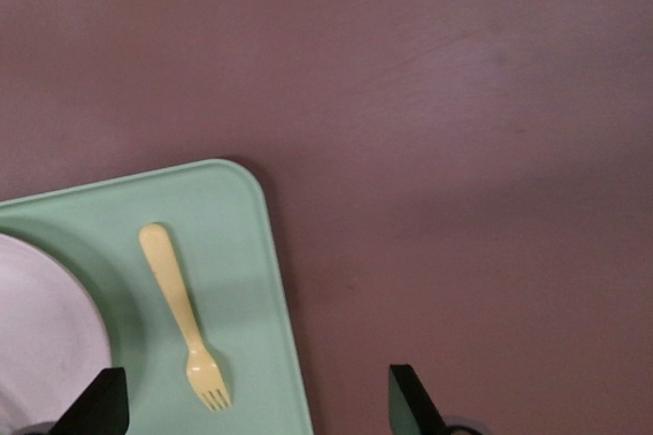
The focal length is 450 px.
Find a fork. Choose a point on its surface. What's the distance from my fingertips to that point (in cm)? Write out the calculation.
Where the fingertips would meet: at (258, 372), depth ≈ 16.4 cm
Fork: at (201, 369), depth ≈ 34.3 cm
Forward = object depth - fingertip depth = 34.3 - 16.4 = 17.9 cm
Right of the fingertips ≈ -5.6 cm
Down from the fingertips ≈ 6.4 cm
Straight-line distance = sqrt(forward^2 + right^2 + down^2) = sqrt(17.9^2 + (-5.6)^2 + 6.4^2) = 19.8 cm
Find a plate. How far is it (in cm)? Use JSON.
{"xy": [23, 329], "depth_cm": 34.4}
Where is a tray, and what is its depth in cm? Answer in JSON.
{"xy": [209, 201], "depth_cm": 32.1}
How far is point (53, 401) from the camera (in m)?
0.355
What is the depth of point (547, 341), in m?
0.331
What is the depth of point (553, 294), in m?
0.325
